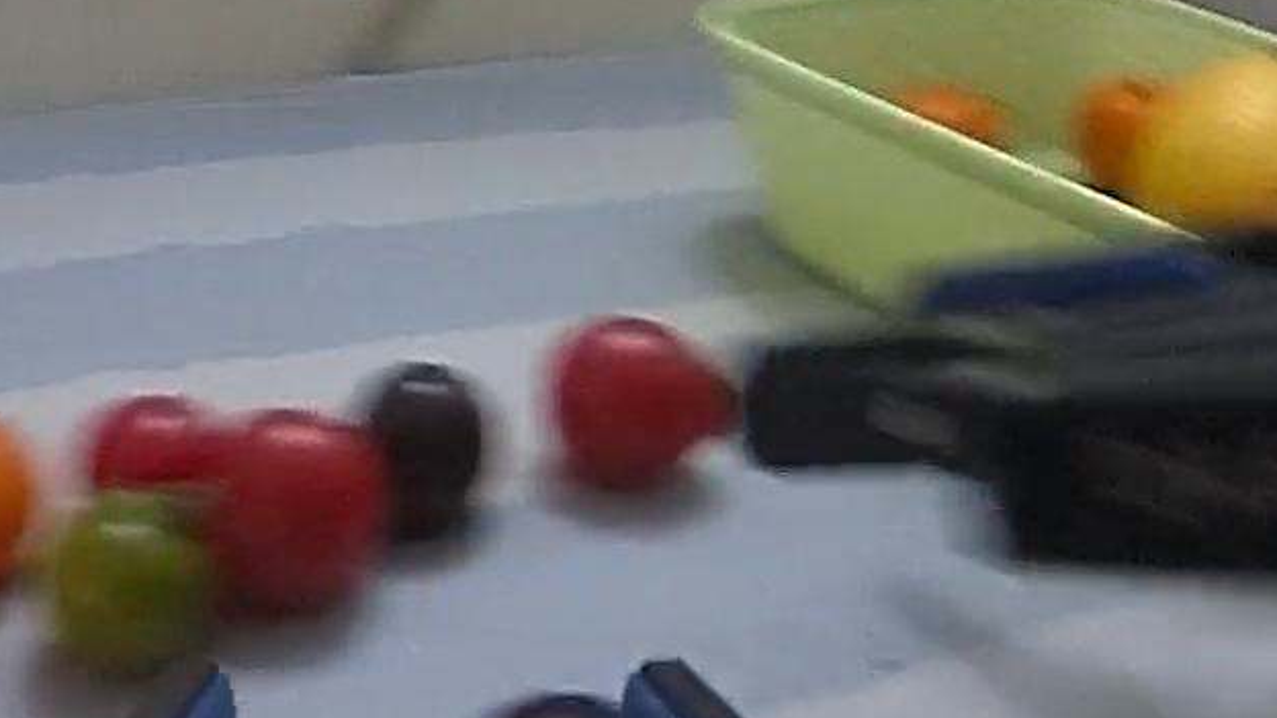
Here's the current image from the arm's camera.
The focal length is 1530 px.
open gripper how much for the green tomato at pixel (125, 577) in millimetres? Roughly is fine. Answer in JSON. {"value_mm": 25}
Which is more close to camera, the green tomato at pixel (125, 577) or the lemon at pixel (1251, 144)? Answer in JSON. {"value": "green tomato"}
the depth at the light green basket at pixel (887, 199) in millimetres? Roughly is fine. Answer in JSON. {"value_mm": 305}
